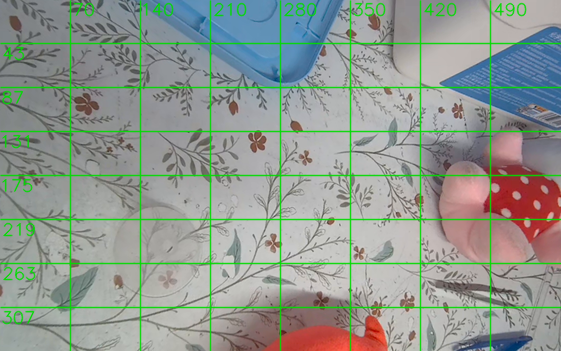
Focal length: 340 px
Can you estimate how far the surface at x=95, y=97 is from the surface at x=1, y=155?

Around 2.7in, point to point.

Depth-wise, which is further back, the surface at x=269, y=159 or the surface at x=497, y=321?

The surface at x=497, y=321, I'd say.

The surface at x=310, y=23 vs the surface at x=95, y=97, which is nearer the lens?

Going with the surface at x=95, y=97.

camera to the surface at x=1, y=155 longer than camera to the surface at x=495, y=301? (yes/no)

no

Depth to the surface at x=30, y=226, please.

8.4in or so.

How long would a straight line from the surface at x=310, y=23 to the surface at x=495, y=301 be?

Looks like 12.8in.

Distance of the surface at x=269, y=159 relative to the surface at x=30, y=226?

The distance is about 6.9in.

